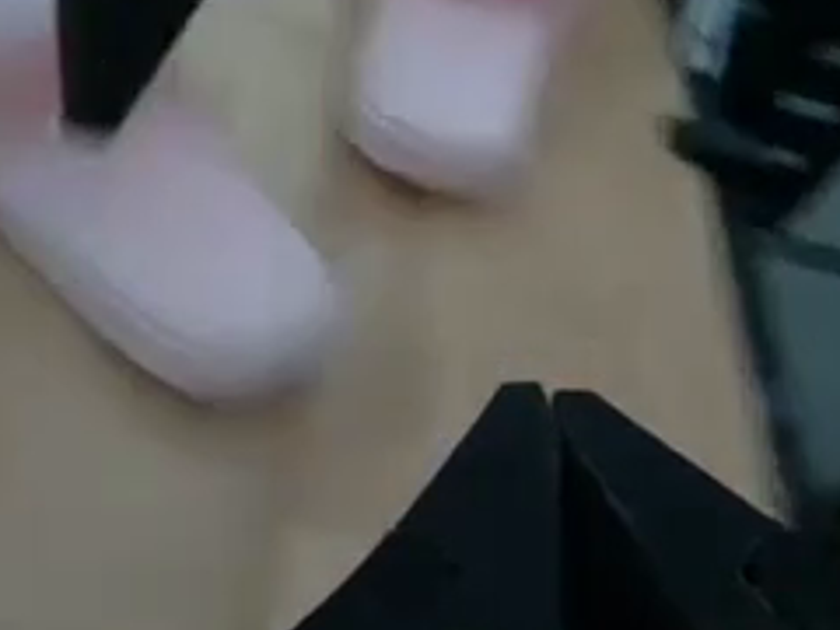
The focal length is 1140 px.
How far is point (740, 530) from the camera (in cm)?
7.4
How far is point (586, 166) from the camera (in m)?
0.562
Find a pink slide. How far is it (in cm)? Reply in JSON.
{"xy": [474, 15], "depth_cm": 56.8}
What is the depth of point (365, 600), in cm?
6.5
